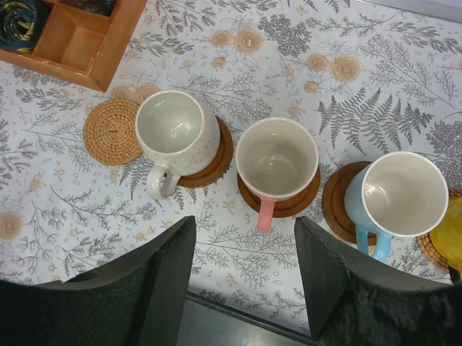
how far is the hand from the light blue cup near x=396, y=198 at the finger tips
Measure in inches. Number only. 10.9
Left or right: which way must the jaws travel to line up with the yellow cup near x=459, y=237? right
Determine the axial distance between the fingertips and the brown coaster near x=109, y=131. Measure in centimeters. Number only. 24.8
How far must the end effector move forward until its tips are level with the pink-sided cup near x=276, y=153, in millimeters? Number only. 203
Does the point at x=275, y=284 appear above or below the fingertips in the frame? below
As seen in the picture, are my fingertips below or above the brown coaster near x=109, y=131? below
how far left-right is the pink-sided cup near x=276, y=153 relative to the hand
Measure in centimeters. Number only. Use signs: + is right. 4.0
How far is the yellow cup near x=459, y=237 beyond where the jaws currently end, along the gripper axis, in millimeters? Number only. 78
